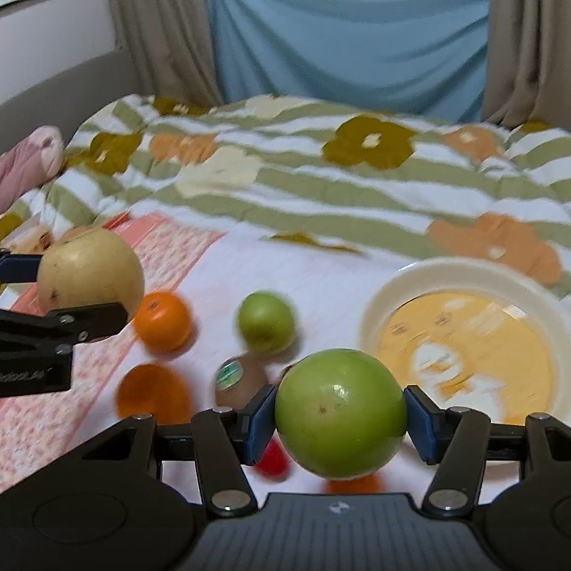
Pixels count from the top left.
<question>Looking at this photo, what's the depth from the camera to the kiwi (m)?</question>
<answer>0.255</answer>
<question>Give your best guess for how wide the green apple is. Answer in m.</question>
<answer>0.044</answer>
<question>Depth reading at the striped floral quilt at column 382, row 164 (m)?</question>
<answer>0.856</answer>
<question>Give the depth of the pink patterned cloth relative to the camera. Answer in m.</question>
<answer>0.268</answer>
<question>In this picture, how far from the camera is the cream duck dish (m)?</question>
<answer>0.302</answer>
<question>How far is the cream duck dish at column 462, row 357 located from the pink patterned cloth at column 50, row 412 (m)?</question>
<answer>0.390</answer>
